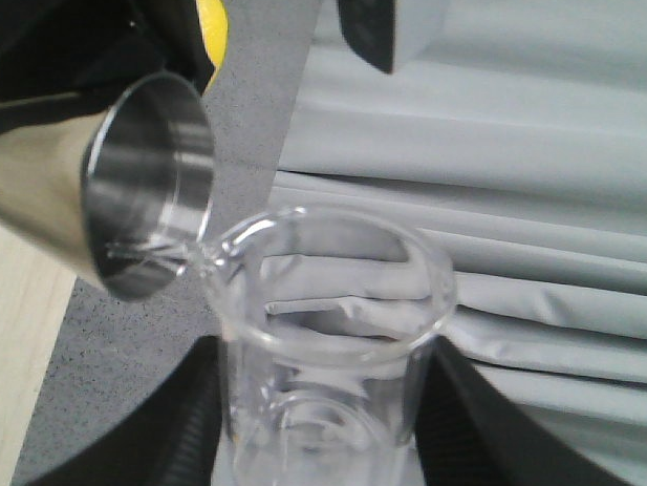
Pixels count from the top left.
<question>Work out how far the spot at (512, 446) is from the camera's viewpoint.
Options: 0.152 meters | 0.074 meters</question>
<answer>0.074 meters</answer>
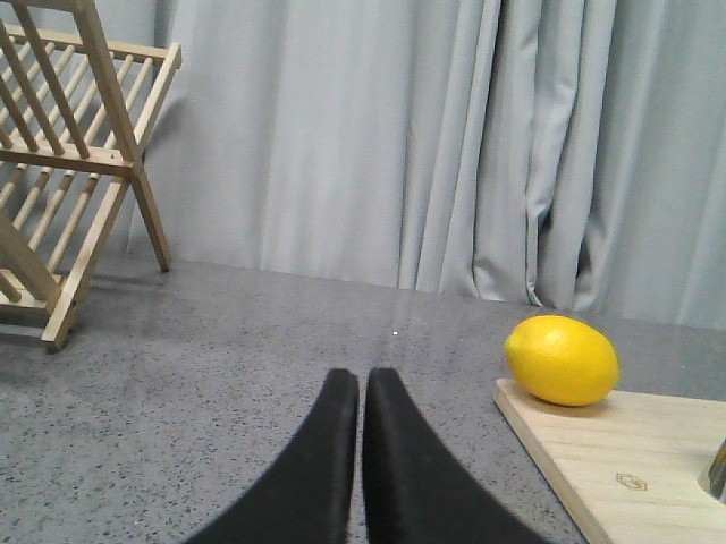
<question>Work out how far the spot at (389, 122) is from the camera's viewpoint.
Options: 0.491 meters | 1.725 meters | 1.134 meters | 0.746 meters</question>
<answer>0.746 meters</answer>
